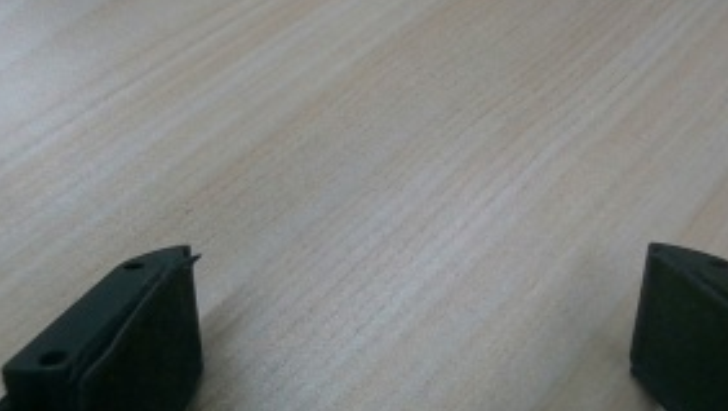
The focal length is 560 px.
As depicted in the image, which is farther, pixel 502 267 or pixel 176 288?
pixel 502 267

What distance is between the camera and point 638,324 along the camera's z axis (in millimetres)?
91

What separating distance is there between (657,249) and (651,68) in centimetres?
7.2

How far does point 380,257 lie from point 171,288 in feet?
0.157

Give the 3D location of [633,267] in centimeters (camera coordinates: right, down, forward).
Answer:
(5.5, 1.3, 11.2)

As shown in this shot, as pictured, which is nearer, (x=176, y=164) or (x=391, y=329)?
(x=391, y=329)

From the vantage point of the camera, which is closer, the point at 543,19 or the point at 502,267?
the point at 502,267

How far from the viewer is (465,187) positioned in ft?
0.401

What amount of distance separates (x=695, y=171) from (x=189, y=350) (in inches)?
4.43

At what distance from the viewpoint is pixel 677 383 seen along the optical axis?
0.263 ft

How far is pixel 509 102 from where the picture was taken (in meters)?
0.135

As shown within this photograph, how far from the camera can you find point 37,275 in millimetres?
111

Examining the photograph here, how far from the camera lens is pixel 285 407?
9.8cm

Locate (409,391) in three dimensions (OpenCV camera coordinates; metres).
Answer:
(0.008, 0.033, 0.099)

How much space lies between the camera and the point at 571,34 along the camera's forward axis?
0.147 meters

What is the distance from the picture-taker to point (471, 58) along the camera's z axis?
14.3 centimetres

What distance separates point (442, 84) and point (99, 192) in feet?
0.271

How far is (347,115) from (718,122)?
0.088 m

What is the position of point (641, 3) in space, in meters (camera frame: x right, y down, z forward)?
(0.075, -0.055, 0.153)

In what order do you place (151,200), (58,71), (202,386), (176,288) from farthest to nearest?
(58,71)
(151,200)
(202,386)
(176,288)

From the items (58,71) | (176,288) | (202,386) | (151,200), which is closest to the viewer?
(176,288)

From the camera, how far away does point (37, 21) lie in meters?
0.150

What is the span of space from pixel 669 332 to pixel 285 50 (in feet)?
0.353
